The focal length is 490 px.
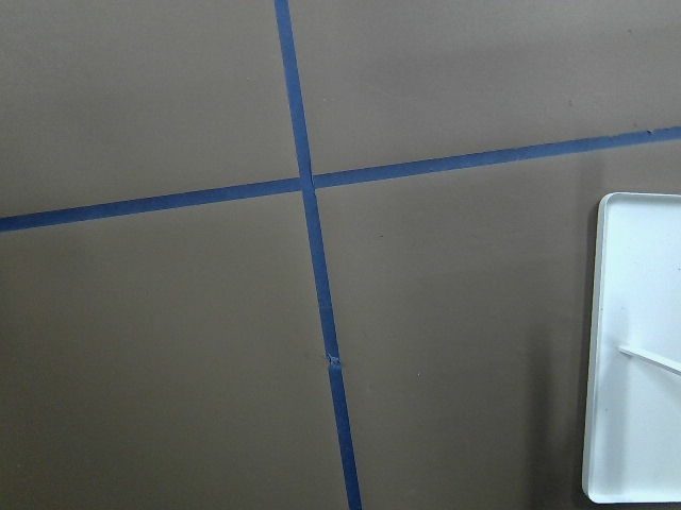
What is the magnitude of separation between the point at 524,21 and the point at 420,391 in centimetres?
28.8

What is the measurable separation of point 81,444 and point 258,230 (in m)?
0.204

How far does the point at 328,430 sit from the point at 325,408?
0.017 meters

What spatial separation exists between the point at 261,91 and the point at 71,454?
29.8 centimetres

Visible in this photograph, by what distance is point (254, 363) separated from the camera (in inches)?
14.44

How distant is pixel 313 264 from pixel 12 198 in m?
0.218

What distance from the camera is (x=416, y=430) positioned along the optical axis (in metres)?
0.378

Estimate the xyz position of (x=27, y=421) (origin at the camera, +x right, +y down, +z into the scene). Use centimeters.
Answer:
(-22.8, 11.9, 35.7)

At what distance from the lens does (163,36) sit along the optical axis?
350mm

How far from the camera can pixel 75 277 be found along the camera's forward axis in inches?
13.96

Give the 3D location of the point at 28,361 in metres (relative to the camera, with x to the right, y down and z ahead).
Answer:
(-0.225, 0.075, 0.355)

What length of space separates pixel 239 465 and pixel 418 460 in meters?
0.135

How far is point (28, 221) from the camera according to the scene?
351mm

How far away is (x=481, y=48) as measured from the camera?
366mm

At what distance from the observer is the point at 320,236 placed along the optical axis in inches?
14.37

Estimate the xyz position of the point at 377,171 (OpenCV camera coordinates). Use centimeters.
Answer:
(2.7, -6.4, 36.5)

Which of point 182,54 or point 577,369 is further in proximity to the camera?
point 577,369

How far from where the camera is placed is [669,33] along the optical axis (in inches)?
14.76

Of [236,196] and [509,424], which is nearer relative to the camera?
[236,196]

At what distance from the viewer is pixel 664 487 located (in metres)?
0.391

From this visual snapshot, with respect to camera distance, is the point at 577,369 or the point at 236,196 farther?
the point at 577,369
